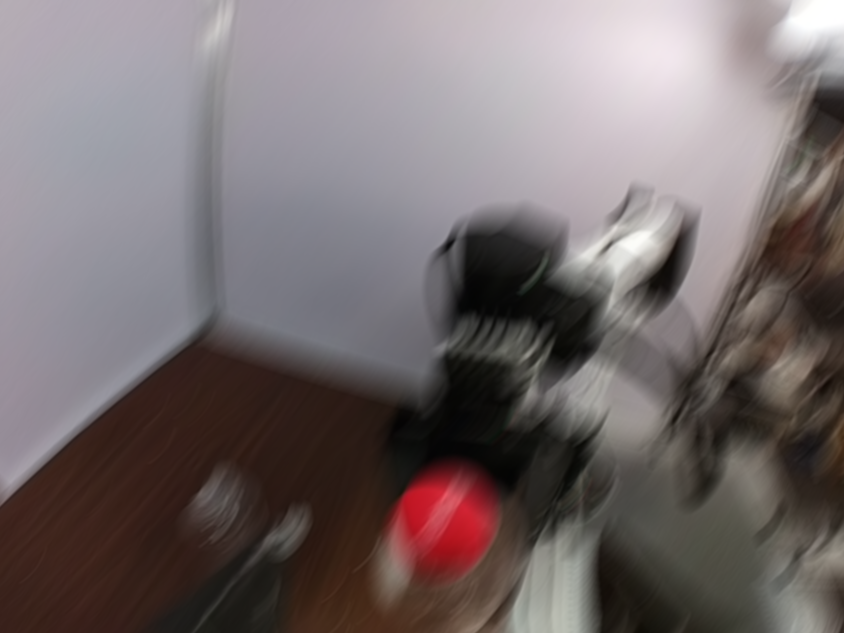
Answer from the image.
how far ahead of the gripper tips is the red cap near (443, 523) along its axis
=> 0.9 inches
